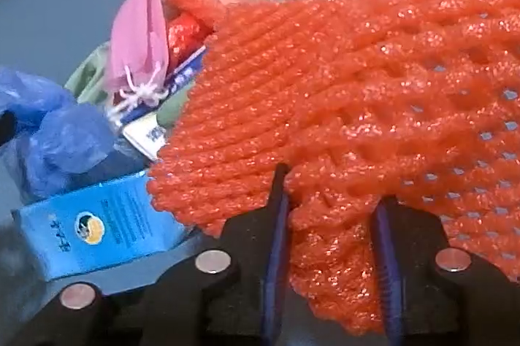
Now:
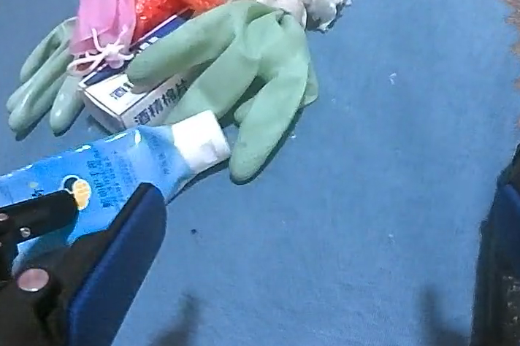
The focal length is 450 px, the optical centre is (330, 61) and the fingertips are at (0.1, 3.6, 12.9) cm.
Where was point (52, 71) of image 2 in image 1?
[88, 100]
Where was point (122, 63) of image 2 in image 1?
[157, 102]
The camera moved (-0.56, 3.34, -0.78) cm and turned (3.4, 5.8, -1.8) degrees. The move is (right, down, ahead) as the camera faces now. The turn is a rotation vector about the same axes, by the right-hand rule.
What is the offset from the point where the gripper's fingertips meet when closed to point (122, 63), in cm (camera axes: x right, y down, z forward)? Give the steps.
In image 1: (157, 102)
Lens distortion: large, but it mostly cancels out here
Without the rotation = (157, 102) rotated by (-3.4, -5.8, 1.8) degrees = (99, 125)
Parallax in y = 125 − 63 = 62 px
Pixels from centre = 125 − 61 = 64 px
Depth = (focal length × move down − pixels from centre × move ahead) / parallax = (450 × 3.34 − 64 × (-0.78)) / 62 = (1503 − (-49.92)) / 62 = 1552.92 / 62 = 25.0 cm
Right of the camera ≈ -12.5 cm
Down from the camera ≈ 0.1 cm
From the fingertips = (right, down, depth) − fingertips = (-12.5, 0.1, 25.0) − (0.1, 3.6, 12.9) = (-12.6, -3.5, 12.1) cm
If I closed now, would that point be between the fingertips? no
